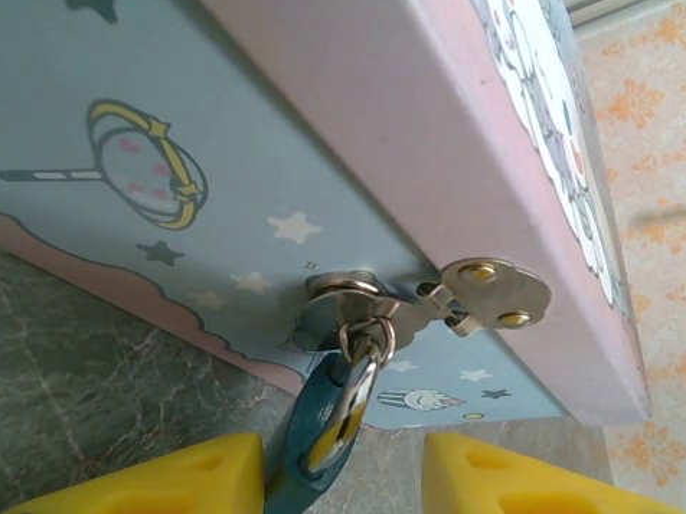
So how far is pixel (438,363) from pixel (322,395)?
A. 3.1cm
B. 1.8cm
A
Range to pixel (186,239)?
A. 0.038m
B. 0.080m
B
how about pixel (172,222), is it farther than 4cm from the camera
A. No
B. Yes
B
